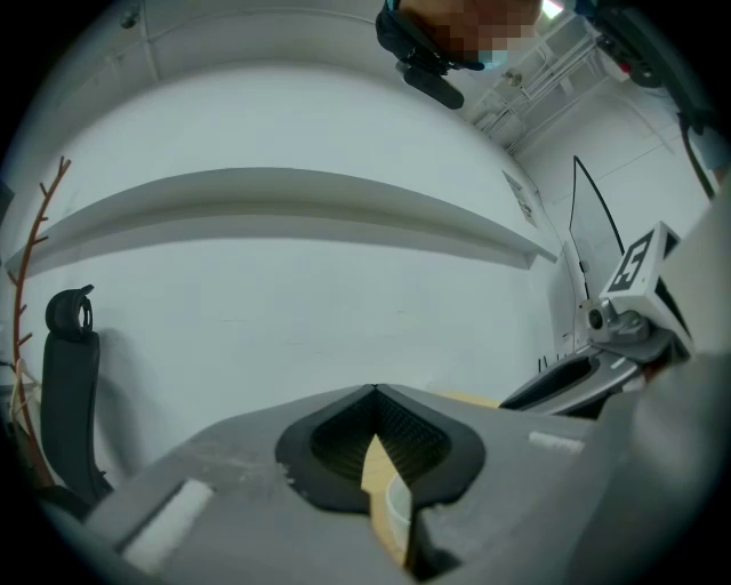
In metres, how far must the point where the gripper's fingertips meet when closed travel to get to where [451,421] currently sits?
0.059

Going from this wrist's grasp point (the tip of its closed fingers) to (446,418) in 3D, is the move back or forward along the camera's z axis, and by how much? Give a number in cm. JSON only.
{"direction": "back", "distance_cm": 5.0}

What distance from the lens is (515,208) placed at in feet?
3.072

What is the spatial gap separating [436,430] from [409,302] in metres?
0.599

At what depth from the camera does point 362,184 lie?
51.0cm

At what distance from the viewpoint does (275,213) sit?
0.527 meters

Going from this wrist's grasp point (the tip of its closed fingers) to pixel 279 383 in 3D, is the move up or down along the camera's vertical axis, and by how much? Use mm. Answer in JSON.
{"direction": "down", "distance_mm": 208}

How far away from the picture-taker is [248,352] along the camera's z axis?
16.85 inches

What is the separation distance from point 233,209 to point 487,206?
1145 millimetres

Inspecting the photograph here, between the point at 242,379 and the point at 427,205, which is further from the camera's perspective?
the point at 427,205

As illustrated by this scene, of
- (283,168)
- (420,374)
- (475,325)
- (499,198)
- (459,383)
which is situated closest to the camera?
(283,168)

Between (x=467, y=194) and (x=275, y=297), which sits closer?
(x=275, y=297)

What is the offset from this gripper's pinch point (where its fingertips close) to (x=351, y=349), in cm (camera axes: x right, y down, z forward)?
(-6.0, 12.1, 42.6)

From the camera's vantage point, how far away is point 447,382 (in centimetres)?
64.1

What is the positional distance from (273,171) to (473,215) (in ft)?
2.684

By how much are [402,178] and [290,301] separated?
0.573 m

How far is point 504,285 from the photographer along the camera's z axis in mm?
914

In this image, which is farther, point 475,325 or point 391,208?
point 475,325

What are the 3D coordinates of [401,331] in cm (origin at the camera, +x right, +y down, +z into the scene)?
(12.3, 13.5, 60.8)

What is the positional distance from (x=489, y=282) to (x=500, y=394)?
0.663 m

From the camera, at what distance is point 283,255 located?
20.23 inches

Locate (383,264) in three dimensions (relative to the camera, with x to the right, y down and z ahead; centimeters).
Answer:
(5.8, -11.2, 63.0)

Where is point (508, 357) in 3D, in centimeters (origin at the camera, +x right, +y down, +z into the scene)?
(84.9, 37.6, 83.2)

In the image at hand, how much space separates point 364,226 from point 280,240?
31.2 cm

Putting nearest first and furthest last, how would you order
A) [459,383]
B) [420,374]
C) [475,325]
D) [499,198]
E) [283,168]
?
1. [283,168]
2. [420,374]
3. [459,383]
4. [475,325]
5. [499,198]

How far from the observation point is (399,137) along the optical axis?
0.623 metres

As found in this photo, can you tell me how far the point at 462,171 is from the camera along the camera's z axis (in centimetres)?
74.0
